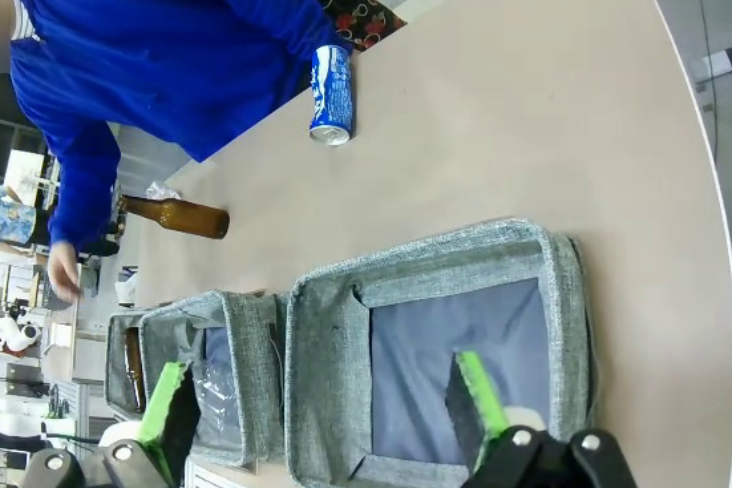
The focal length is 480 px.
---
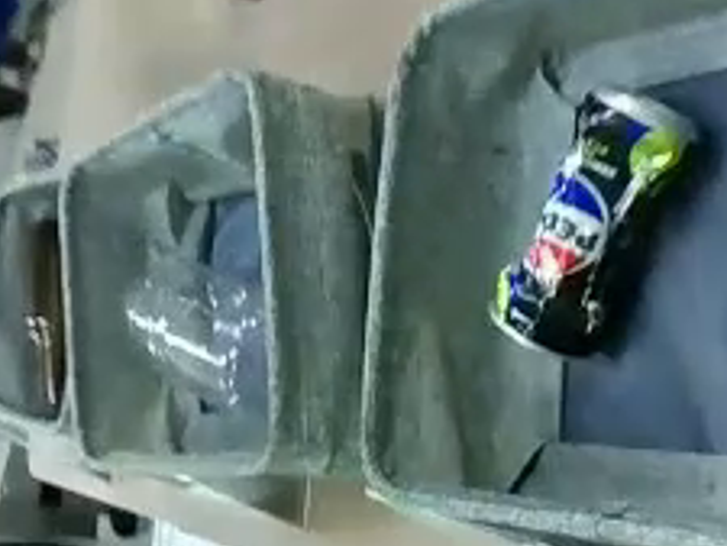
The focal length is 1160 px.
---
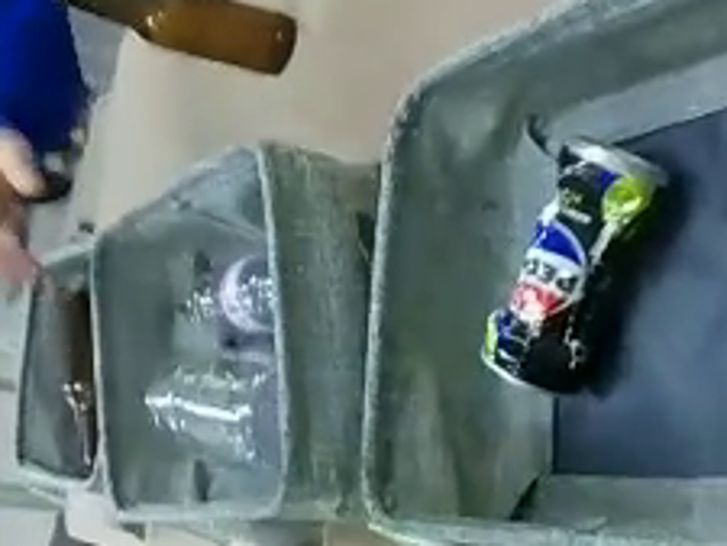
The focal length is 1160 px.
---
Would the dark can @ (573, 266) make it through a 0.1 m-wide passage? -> yep
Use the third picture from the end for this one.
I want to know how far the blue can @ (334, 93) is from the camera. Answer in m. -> 0.587
